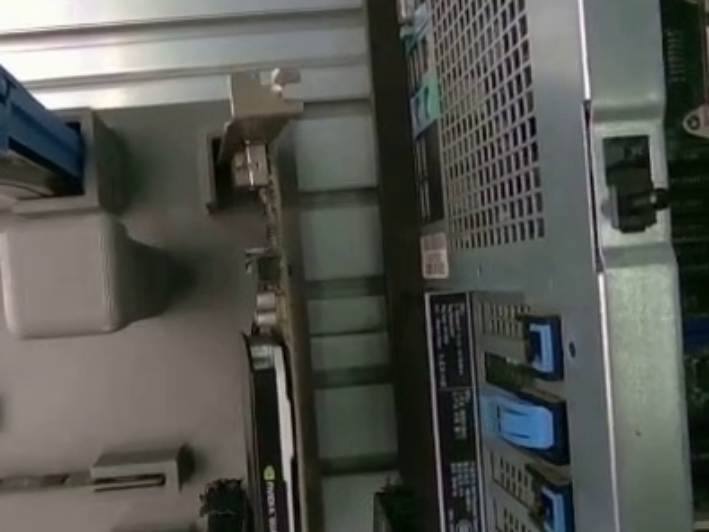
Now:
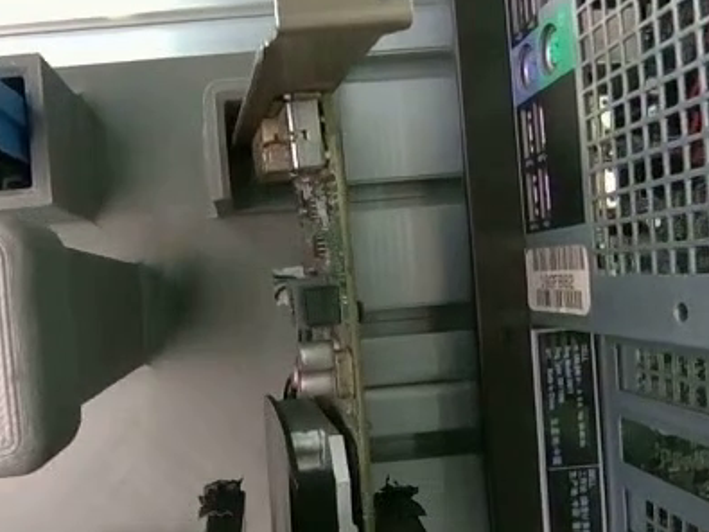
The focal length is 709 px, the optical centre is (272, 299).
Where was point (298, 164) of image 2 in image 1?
[254, 182]
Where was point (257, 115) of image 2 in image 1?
[231, 150]
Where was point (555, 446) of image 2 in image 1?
[441, 373]
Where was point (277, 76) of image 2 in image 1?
[237, 134]
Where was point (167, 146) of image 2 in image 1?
[173, 164]
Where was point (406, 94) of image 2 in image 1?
[342, 127]
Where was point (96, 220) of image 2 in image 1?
[121, 215]
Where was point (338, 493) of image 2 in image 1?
[277, 381]
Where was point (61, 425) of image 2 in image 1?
[126, 311]
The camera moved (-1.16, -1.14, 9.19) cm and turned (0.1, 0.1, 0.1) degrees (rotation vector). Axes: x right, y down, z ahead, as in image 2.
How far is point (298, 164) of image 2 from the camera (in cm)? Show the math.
Match in image 1: (254, 182)
Lens distortion: small
Without the rotation = (254, 182) rotated by (-0.1, -0.1, -0.1) degrees = (253, 183)
Disparity in x = 253 - 298 = -45 px
Pixels from centre = 253 - 272 = -19 px
Depth = (focal length × move right - pixels from centre × move ahead) / disparity = (709 × (-1.16) - (-19) × 9.19) / (-45) = (-822.44 - (-174.61)) / (-45) = -647.83 / (-45) = 14.4 cm
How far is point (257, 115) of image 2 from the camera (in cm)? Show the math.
Match in image 1: (231, 150)
Lens distortion: small
Without the rotation = (231, 150) rotated by (-0.1, -0.1, -0.1) degrees = (230, 151)
Disparity in y = 151 - 115 = 36 px
Pixels from centre = 151 - 299 = -148 px
Depth = (focal length × move down - pixels from centre × move ahead) / disparity = (709 × (-1.14) - (-148) × 9.19) / 36 = (-808.26 - (-1360.12)) / 36 = 551.86 / 36 = 15.3 cm
